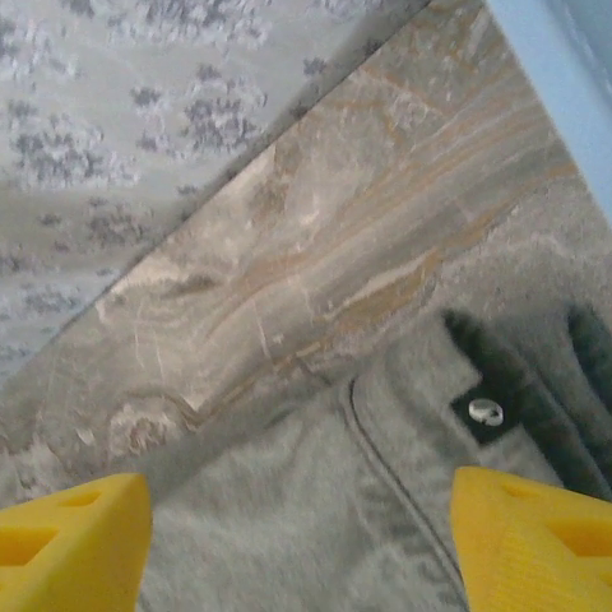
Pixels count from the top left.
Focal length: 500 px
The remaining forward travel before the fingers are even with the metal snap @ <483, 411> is 53 mm.
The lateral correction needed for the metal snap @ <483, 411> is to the right.
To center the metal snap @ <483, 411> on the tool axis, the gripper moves 56 mm right and 21 mm down.
